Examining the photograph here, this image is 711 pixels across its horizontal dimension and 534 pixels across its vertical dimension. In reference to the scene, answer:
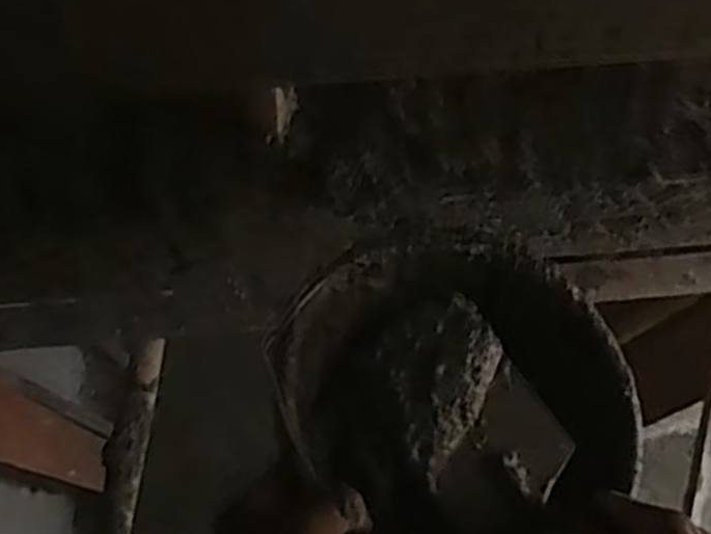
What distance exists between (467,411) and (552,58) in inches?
9.41

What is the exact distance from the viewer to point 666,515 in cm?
43.7

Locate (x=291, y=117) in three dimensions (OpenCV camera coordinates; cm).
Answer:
(-5.7, -13.4, 74.5)

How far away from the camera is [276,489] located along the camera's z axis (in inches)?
19.75

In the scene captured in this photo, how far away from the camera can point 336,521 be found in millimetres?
458

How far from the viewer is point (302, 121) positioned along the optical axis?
0.743 metres

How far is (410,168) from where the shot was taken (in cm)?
76.0

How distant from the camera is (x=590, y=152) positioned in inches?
29.87

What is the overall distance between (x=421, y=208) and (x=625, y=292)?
2.097 ft

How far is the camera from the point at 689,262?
1239 millimetres

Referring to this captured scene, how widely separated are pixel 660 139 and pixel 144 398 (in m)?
0.984

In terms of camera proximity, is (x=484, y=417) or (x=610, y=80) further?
(x=610, y=80)

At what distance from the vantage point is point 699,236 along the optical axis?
891mm

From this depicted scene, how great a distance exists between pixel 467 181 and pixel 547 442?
0.294 metres

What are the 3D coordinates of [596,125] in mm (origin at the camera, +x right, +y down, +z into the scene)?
(226, -133, 766)

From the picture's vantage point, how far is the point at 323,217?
77.4 centimetres

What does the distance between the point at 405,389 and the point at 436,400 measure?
0.80 inches

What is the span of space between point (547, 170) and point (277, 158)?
0.245 meters

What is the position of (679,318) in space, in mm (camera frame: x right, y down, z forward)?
(873, 137, 2216)

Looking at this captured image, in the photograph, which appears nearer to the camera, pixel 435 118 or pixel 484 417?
pixel 484 417

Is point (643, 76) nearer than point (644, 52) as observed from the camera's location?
No
